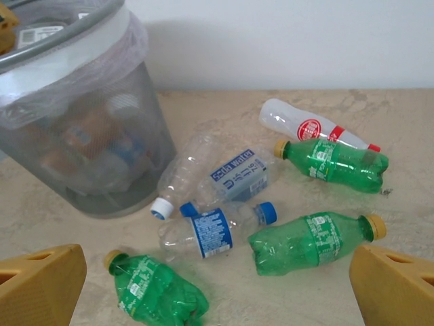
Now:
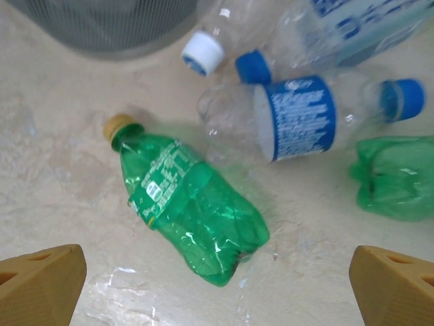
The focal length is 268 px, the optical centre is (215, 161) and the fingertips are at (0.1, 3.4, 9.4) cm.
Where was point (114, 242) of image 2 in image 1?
out of view
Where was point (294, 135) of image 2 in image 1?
[208, 237]
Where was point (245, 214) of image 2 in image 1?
[191, 292]
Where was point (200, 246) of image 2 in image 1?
[164, 316]
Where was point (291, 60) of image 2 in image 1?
[207, 203]
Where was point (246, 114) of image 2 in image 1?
[182, 231]
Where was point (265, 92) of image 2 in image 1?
[191, 219]
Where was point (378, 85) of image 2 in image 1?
[250, 207]
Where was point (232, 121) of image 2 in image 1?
[176, 237]
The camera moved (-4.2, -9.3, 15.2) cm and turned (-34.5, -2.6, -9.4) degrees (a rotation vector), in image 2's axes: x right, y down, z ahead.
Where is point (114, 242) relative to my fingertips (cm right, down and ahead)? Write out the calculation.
In image 1: out of view, so can't triangulate
Estimated depth ≈ 23.4 cm
Right of the camera = (x - centre x) × depth / focal length = (114 - 215) × 23.4 / 268 = -8.8 cm
Down from the camera = (y - centre y) × depth / focal length = (242 - 161) × 23.4 / 268 = 7.1 cm
From the fingertips = (right, down, depth) - fingertips = (-8.8, 7.1, 23.4) - (0.1, 3.4, 9.4) = (-8.9, 3.7, 14.0) cm
Is that point where the fingertips would close? no
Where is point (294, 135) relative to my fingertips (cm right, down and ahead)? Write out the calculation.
In image 1: (208, 237)
Lens distortion: small
Without the rotation = (208, 237) rotated by (34.5, 2.6, 9.4) degrees = (222, 70)
Shift in x = 222 - 294 = -72 px
Pixels from centre = 222 - 215 = 7 px
Depth = (focal length × move right - pixels from centre × move ahead) / shift = (268 × (-4.2) - 7 × 15.2) / (-72) = (-1125.6 - 106.4) / (-72) = -1232 / (-72) = 17.1 cm
Right of the camera = (x - centre x) × depth / focal length = (294 - 215) × 17.1 / 268 = 5.0 cm
Down from the camera = (y - centre y) × depth / focal length = (135 - 161) × 17.1 / 268 = -1.7 cm
From the fingertips = (right, down, depth) - fingertips = (5.0, -1.7, 17.1) - (0.1, 3.4, 9.4) = (4.9, -5.1, 7.7) cm
Is that point where the fingertips would close? no
